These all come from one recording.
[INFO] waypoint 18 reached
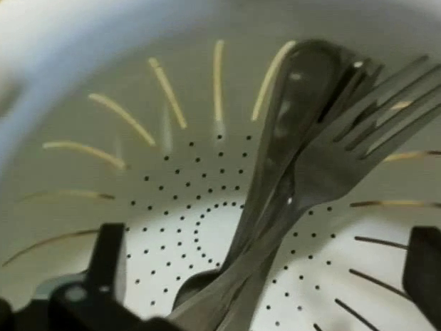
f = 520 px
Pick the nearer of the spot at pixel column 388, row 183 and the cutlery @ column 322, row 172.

The cutlery @ column 322, row 172.

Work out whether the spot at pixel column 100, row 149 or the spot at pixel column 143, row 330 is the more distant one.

The spot at pixel column 100, row 149.

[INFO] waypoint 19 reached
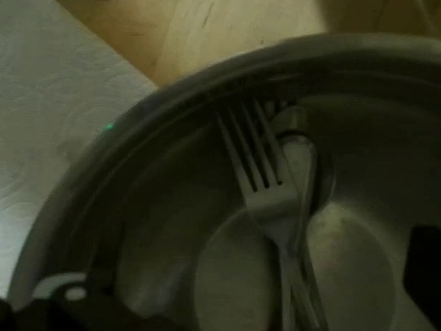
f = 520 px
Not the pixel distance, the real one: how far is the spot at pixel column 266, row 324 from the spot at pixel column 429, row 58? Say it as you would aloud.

Seventeen centimetres.

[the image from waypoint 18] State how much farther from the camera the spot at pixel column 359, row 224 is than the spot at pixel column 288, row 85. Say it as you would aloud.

Eight centimetres.

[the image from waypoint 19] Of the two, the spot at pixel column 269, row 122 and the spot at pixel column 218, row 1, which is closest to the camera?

The spot at pixel column 269, row 122.

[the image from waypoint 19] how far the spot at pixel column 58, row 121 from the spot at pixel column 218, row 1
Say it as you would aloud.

Twelve centimetres.

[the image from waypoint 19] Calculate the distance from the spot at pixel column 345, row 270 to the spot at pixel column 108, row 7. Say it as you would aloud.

Twenty-one centimetres.

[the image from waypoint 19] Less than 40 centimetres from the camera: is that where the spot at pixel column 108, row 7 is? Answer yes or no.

Yes.

